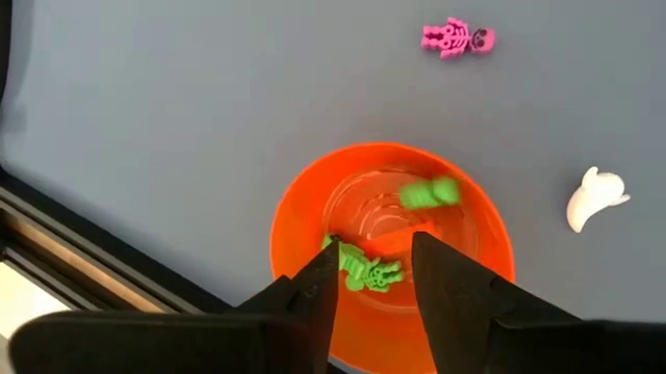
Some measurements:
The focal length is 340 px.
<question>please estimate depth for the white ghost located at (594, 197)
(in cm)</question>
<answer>15.8 centimetres.</answer>
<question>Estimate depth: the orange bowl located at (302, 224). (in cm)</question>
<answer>Roughly 19.1 centimetres.</answer>
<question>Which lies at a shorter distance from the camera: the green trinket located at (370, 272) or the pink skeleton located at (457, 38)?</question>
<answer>The pink skeleton.</answer>
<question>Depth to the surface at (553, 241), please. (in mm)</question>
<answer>It's roughly 175 millimetres from the lens.</answer>
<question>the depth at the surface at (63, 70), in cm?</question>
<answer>Around 26.5 centimetres.</answer>
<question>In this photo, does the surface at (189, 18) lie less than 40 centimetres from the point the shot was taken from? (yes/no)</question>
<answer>Yes</answer>
